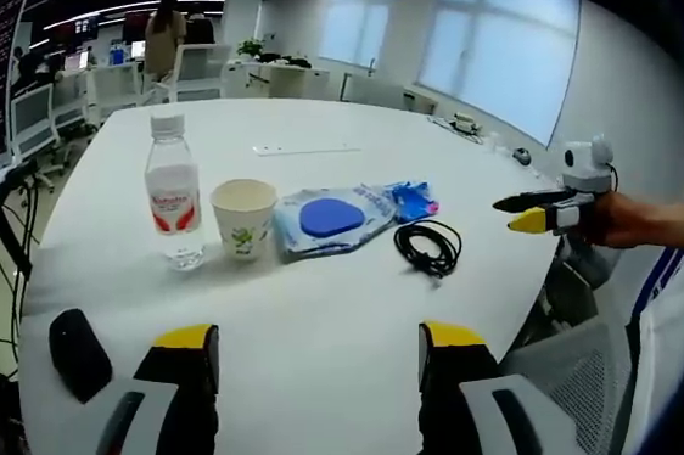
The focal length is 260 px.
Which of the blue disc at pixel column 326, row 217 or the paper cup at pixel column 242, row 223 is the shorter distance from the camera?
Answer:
The paper cup
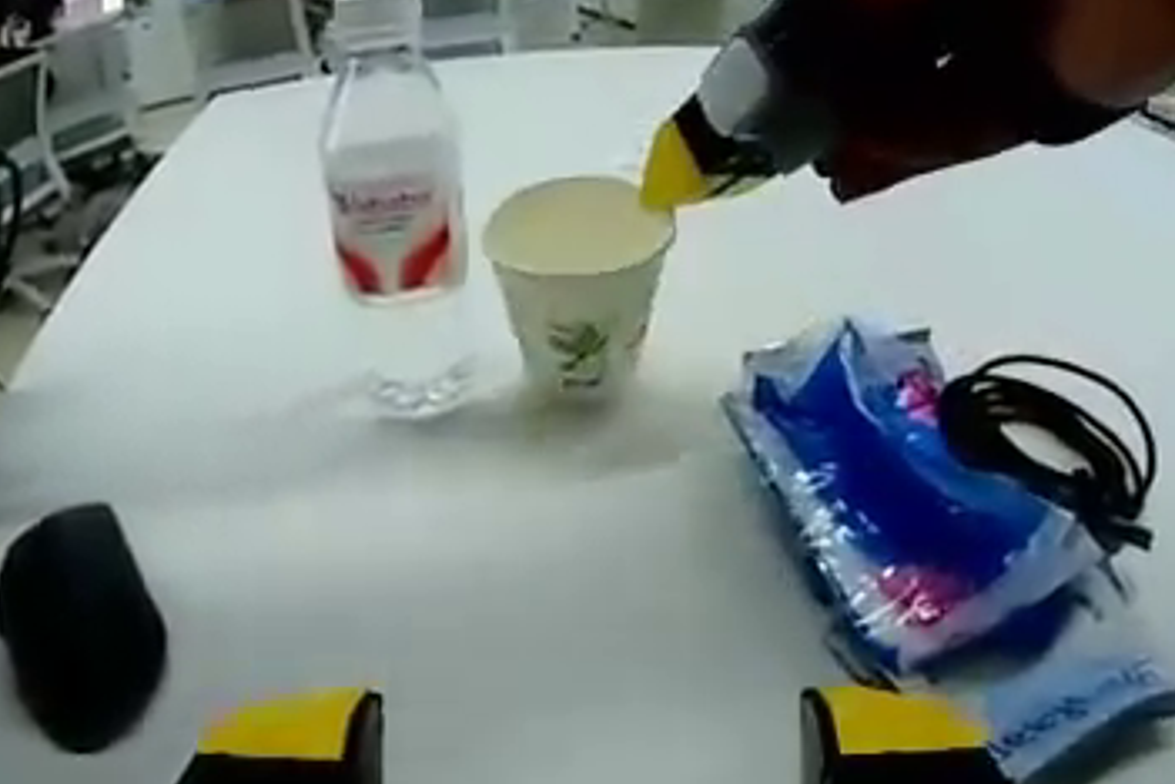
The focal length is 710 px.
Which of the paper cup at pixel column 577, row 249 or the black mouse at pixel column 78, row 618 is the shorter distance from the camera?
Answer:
The black mouse
